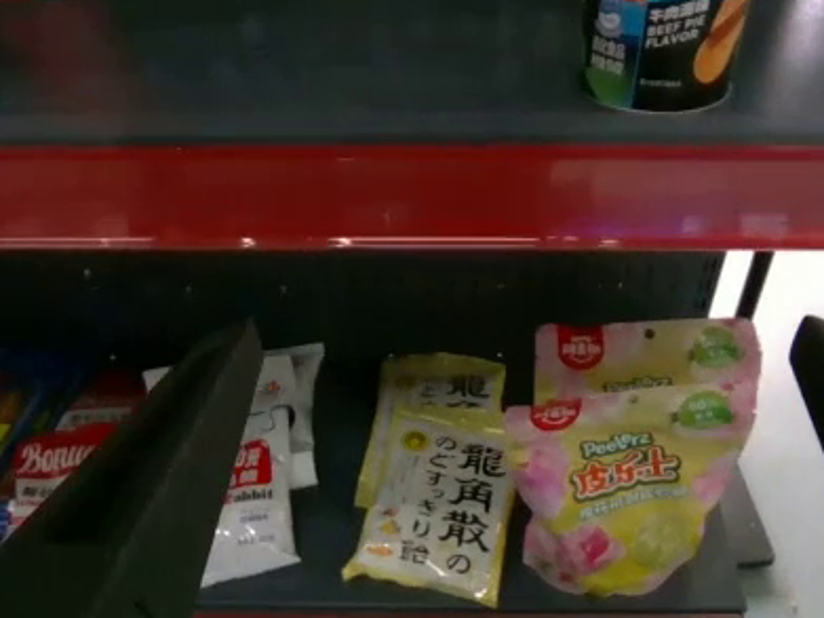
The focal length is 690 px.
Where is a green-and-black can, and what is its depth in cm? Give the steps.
Pixel: (669, 39)
Opposite edges: (584, 48), (736, 48)
Span in pixels = 736 − 584 = 152 px
Actual span ≈ 5.7 cm
Depth = focal length × actual span ÷ span in pixels = 690 × 5.7 ÷ 152 = 25.9 cm
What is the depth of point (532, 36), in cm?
34.3
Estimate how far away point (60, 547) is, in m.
0.076
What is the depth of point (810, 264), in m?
1.665
